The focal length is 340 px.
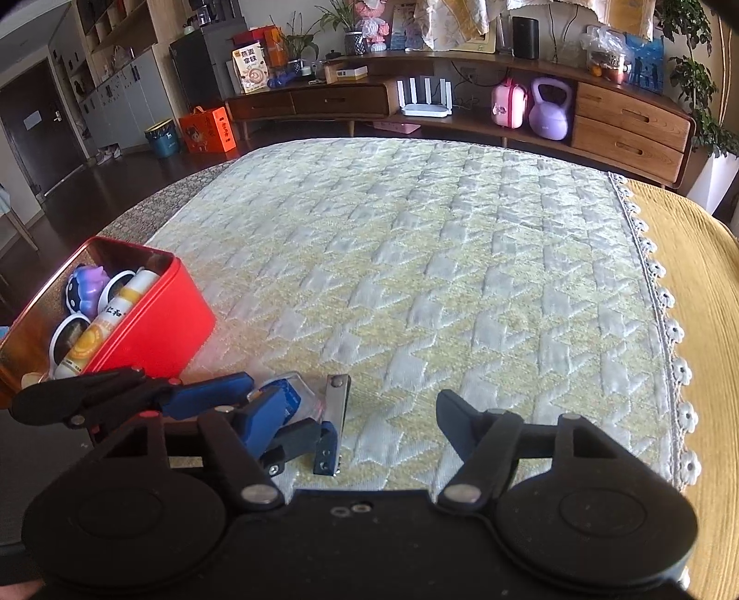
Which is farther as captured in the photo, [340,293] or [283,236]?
[283,236]

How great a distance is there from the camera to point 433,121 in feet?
4.50

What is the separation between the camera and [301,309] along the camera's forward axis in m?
0.24

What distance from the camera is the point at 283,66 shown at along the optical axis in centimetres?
168.3

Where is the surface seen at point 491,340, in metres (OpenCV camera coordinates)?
(0.078, 0.015, 0.198)

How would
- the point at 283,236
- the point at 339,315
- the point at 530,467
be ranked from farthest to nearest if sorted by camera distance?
1. the point at 283,236
2. the point at 339,315
3. the point at 530,467

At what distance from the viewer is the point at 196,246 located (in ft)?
1.05

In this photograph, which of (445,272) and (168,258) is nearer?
(168,258)

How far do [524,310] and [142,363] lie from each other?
248mm

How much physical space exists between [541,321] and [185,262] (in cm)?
31.1

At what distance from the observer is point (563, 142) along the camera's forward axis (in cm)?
109.5

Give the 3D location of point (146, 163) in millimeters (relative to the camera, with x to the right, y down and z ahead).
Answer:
(-1860, -1305, 2320)

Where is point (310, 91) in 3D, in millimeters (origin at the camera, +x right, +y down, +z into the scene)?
(-273, -1162, 1501)

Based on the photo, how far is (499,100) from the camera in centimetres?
113.3

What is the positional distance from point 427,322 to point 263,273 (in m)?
0.14

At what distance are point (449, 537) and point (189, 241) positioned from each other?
0.37 m

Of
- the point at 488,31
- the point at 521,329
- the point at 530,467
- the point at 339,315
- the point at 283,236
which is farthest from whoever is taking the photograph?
the point at 488,31

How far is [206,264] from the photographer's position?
0.966ft

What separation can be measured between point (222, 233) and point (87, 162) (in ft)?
16.86

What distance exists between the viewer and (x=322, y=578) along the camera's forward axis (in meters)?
0.04

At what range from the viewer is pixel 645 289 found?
203 millimetres

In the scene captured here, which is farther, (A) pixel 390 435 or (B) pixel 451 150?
(B) pixel 451 150

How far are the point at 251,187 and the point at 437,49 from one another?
4.797ft
